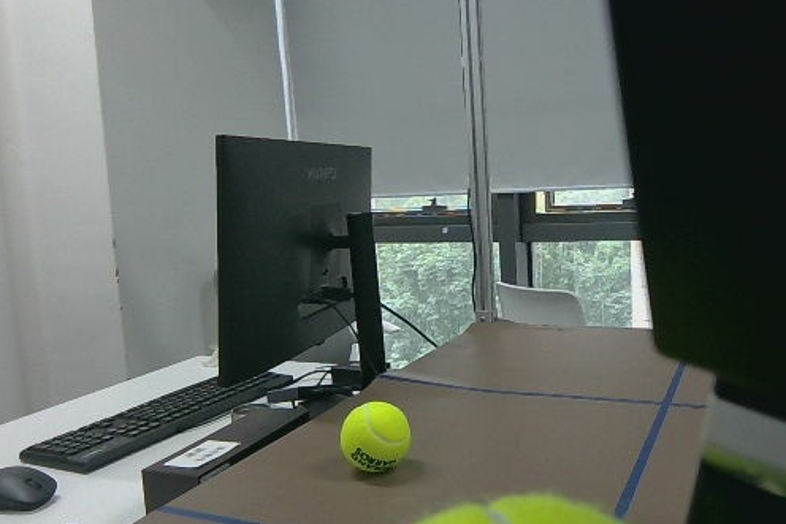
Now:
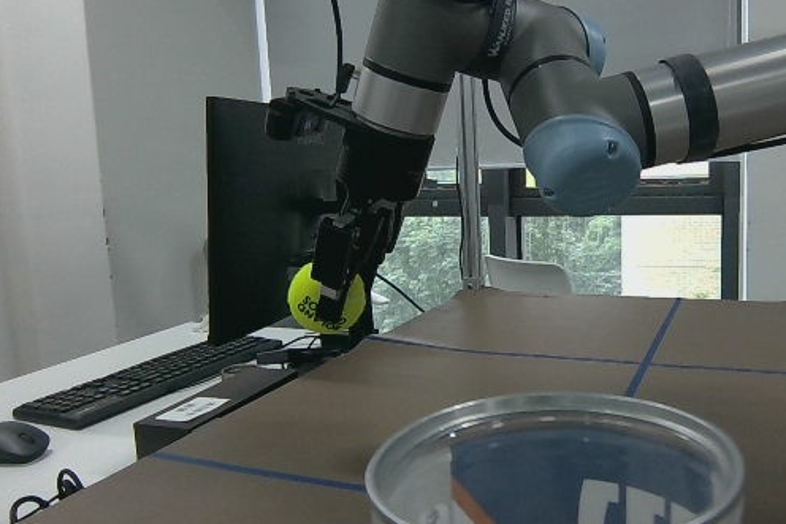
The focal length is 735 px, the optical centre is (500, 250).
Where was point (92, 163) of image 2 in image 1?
[103, 195]
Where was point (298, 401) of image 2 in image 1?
[310, 447]
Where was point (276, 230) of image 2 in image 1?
[287, 267]
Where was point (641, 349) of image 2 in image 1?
[661, 387]
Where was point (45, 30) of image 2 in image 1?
[56, 64]
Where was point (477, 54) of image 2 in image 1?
moved
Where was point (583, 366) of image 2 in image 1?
[603, 407]
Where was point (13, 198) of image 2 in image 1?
[24, 230]
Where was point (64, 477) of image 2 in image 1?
out of view
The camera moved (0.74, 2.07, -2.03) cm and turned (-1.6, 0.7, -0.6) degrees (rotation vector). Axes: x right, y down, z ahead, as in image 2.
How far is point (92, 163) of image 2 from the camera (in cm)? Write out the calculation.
In image 1: (103, 195)
Lens distortion: small
Without the rotation = (103, 195) rotated by (1.6, -0.7, 0.6) degrees = (91, 170)
Disparity in y = 170 − 163 = 7 px, too small to triangulate
Estimated depth ≈ 209.0 cm
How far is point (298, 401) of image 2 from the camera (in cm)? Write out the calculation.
In image 1: (310, 447)
Lens distortion: small
Without the rotation = (310, 447) rotated by (1.6, -0.7, 0.6) degrees = (300, 424)
Disparity in y = 424 − 401 = 23 px
Pixels from centre = 424 − 250 = 174 px
Depth = (focal length × move down − pixels from centre × move ahead) ÷ disparity = (735 × 2.07 − 174 × (-2.03)) ÷ 23 = (1521.45 − (-353.22)) ÷ 23 = 1874.67 ÷ 23 = 81.5 cm
